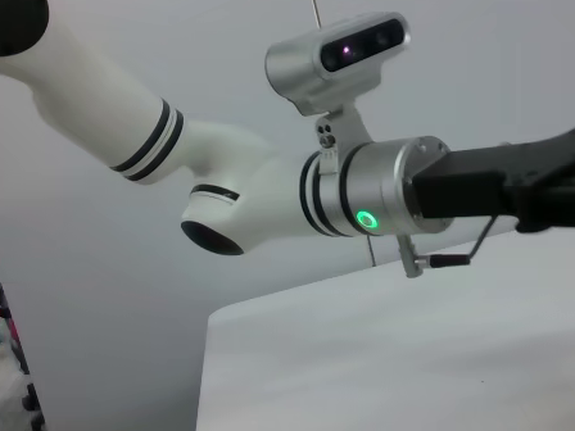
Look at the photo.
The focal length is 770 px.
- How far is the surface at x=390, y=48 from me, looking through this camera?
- 0.50 meters.
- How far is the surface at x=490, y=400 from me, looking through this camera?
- 0.51 meters.
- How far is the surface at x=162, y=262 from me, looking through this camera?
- 0.87 meters.
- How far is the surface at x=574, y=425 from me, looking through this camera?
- 0.45 meters.
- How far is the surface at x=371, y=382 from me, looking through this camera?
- 0.58 meters.
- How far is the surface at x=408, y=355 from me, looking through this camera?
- 0.61 meters.
